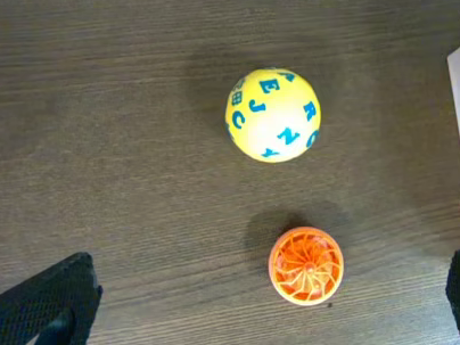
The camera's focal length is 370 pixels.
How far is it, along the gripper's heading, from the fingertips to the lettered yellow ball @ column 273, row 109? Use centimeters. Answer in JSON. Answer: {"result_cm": 14.6}
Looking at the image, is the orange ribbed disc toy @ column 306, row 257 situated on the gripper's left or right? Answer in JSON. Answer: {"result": "right"}
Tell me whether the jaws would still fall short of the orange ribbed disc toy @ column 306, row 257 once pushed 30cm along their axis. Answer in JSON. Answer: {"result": false}
